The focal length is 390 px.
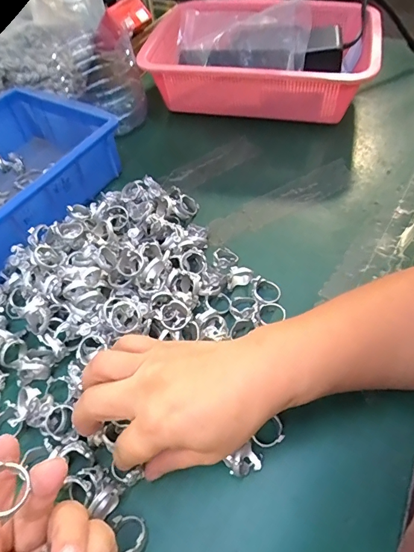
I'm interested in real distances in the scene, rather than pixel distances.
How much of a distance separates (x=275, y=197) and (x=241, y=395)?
0.274m

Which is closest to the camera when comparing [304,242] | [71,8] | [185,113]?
[304,242]

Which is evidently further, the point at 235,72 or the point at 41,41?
the point at 41,41

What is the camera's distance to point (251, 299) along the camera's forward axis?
36.3cm

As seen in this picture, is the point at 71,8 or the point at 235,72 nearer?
the point at 235,72

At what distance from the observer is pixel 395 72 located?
1.981 ft

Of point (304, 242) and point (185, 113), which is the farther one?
point (185, 113)

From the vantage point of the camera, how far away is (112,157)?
0.465m

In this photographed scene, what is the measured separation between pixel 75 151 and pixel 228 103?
0.212m

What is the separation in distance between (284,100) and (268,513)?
440 millimetres

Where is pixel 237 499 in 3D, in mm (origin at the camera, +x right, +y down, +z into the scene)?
(20, 152, 269)

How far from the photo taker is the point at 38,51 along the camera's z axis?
51.3cm

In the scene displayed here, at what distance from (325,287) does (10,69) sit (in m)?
0.473

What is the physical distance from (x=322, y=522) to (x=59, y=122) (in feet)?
1.633

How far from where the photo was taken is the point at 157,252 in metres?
0.383

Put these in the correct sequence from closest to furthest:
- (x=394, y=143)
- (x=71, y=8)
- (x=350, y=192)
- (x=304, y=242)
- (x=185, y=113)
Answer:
1. (x=304, y=242)
2. (x=350, y=192)
3. (x=394, y=143)
4. (x=185, y=113)
5. (x=71, y=8)

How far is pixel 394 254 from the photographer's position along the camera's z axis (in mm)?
387

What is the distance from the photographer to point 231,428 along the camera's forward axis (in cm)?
23.2

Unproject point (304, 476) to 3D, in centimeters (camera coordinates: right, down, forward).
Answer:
(6.7, 13.9, 27.4)

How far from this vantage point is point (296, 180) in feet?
1.520

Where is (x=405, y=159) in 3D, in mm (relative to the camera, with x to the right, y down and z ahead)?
(240, -141, 478)

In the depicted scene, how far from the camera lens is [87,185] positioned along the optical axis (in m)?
0.447

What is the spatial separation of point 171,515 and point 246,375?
11.6cm
